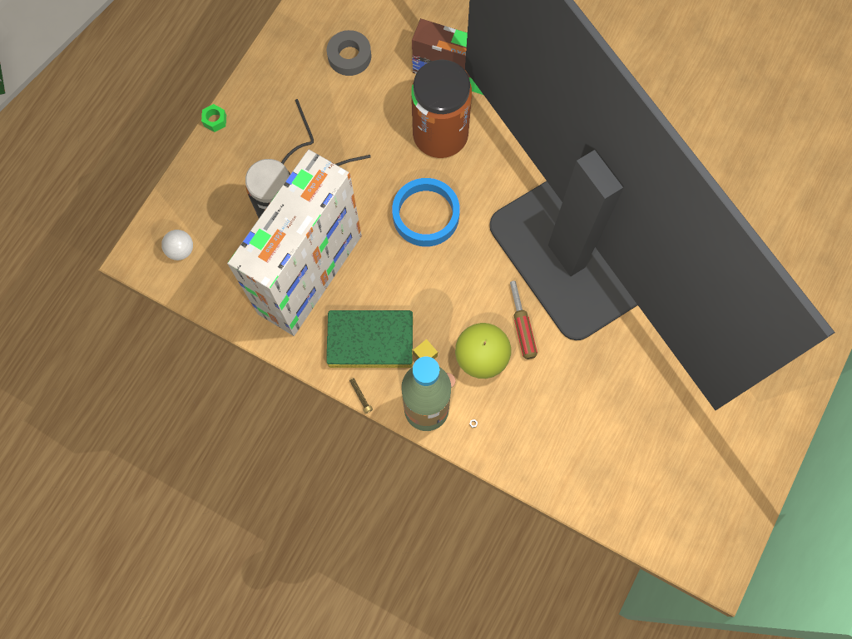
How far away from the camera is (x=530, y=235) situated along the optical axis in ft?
4.396

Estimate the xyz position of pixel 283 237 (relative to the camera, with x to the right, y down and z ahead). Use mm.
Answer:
(-168, -96, 1124)

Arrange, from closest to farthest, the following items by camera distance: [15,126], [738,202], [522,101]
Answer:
1. [522,101]
2. [738,202]
3. [15,126]

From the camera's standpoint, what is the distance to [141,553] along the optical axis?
1955mm

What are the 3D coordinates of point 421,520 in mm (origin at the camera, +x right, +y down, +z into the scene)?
(-9, 414, 1972)

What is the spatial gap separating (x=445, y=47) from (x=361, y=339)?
425 millimetres

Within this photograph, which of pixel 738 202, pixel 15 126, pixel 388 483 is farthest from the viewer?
pixel 15 126

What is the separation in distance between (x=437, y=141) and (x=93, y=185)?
1.155 metres

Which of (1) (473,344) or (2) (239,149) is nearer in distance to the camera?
(1) (473,344)

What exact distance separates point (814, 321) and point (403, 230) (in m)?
0.616

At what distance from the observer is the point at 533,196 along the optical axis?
1.357 meters

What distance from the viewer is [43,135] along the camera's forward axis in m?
2.219

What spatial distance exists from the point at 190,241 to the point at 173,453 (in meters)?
0.820

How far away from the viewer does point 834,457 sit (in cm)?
114.9

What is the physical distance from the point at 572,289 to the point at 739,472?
1.070ft

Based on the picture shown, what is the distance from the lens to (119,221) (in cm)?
215.9

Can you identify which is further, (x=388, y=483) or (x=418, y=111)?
(x=388, y=483)

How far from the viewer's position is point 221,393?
80.60 inches

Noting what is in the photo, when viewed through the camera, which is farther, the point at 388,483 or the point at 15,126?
the point at 15,126

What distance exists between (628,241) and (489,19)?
0.315 metres

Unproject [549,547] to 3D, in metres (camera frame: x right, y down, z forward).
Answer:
(0.253, 0.467, 1.956)

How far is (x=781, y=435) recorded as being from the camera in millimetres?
1270

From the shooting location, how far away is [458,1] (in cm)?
145.8
